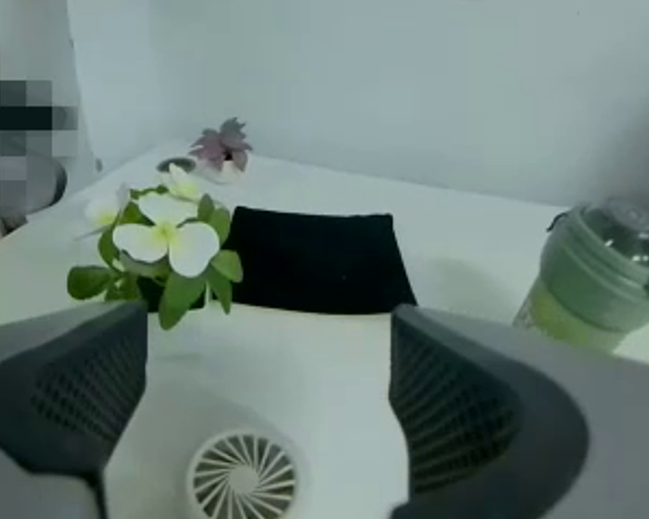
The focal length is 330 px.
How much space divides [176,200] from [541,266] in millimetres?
245

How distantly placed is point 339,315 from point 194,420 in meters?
0.147

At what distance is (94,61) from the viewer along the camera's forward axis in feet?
1.276

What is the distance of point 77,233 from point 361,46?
19.30 inches

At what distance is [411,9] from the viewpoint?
38.6 cm

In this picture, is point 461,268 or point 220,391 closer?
point 220,391

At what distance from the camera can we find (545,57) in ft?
1.280

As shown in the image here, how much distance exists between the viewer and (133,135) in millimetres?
538

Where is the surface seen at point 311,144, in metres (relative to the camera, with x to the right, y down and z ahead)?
(-0.021, -0.206, 0.571)

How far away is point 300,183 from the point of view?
475 mm

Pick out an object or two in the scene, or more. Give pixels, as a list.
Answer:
- fan [244, 483]

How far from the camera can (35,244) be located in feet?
1.033

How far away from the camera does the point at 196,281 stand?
17.5cm

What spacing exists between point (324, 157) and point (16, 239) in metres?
0.504

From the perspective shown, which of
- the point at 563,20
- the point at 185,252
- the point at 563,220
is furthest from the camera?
the point at 563,20

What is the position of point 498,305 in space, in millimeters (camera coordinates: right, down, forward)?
(172, 52, 328)

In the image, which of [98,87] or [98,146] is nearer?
[98,87]

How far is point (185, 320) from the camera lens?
0.285m
